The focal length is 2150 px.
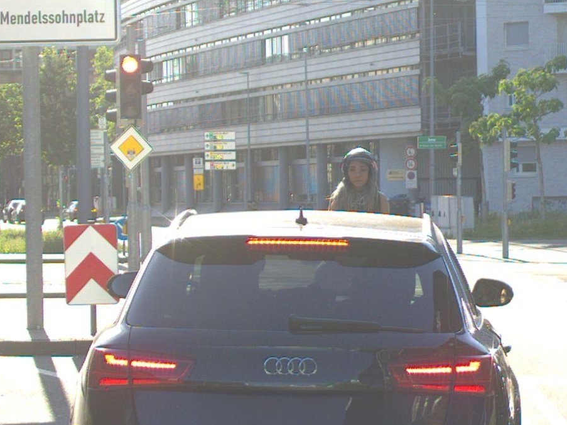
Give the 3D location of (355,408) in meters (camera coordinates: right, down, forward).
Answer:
(0.27, 0.73, 8.03)

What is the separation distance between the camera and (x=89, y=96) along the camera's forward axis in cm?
7464

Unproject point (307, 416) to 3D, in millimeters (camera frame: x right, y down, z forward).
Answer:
(93, 768, 8148)

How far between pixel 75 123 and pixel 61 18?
53.4 m

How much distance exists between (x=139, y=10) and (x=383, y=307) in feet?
44.3

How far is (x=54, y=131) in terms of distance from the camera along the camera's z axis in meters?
74.6

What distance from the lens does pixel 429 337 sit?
8.20 m

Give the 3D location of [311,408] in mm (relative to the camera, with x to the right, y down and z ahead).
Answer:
(104, 733, 8094)

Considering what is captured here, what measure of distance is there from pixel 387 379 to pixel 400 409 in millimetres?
180

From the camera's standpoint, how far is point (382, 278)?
8.42 m

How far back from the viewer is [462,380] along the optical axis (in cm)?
812

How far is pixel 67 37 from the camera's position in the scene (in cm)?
2149

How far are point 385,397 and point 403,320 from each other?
354 millimetres

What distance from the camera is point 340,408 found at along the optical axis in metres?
8.05

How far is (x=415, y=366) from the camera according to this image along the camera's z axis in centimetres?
804

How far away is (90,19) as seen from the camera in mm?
21459

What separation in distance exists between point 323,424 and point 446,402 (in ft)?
1.54

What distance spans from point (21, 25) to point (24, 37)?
126 millimetres
